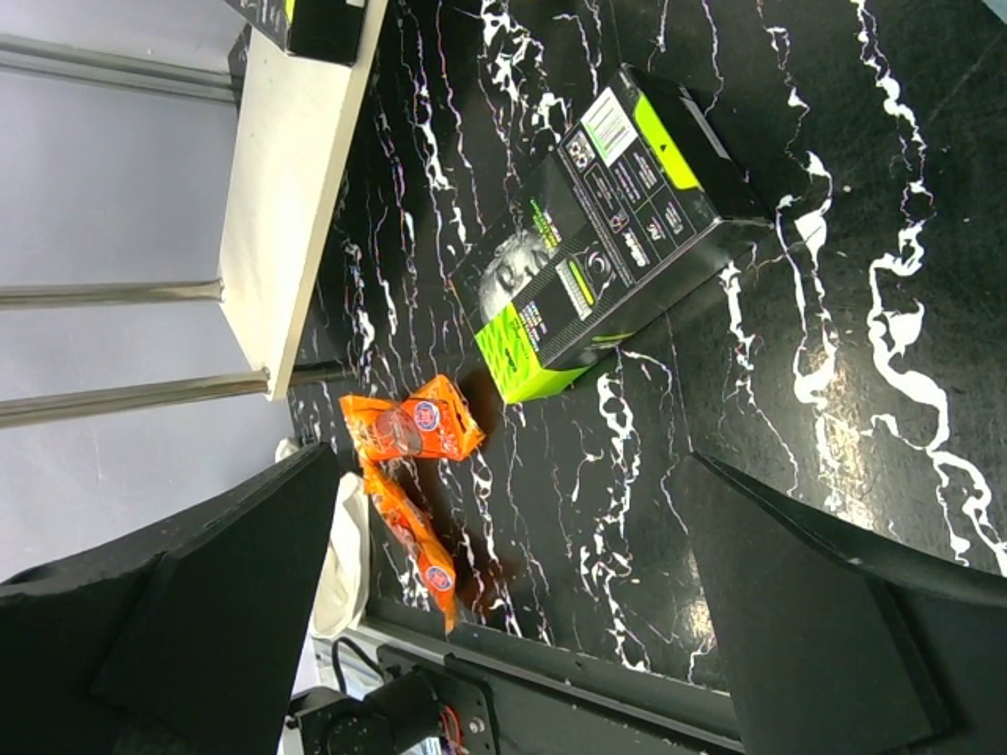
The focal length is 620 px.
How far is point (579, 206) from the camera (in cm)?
32.9
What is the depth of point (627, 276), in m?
0.31
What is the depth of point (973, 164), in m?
0.25
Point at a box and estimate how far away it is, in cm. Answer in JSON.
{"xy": [638, 208], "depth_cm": 30.3}
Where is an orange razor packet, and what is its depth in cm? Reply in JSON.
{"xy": [406, 522], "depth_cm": 57.4}
